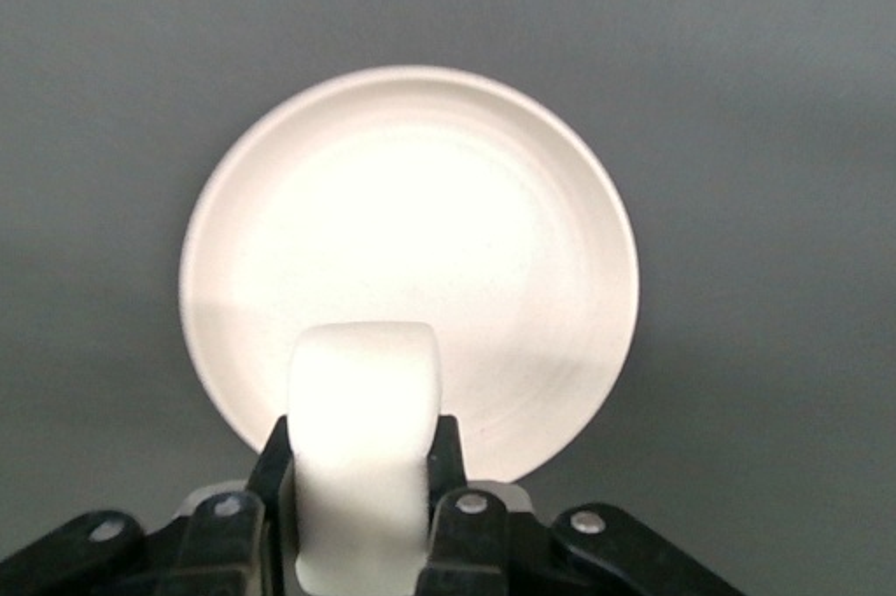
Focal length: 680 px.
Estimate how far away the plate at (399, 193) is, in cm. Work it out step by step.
Actual size ≈ 19.9 cm
Edges: (186, 236), (637, 297)
Apparent size = √((637 - 186)² + (297 - 236)²) = 455 px
Distance = focal length × actual size / apparent size = 680 × 19.9 / 455 = 29.7 cm
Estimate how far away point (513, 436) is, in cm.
32.1
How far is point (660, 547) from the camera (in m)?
0.104
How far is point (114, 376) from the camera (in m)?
0.327
